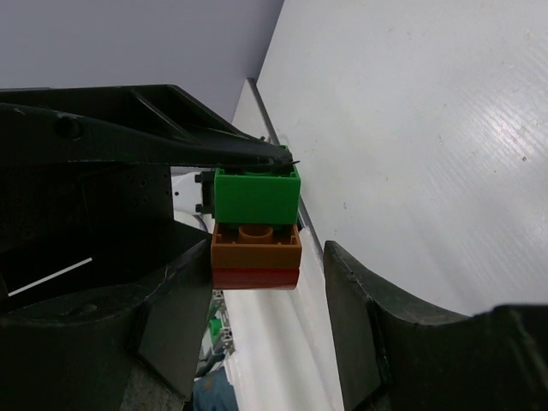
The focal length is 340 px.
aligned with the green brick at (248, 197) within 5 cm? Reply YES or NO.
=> YES
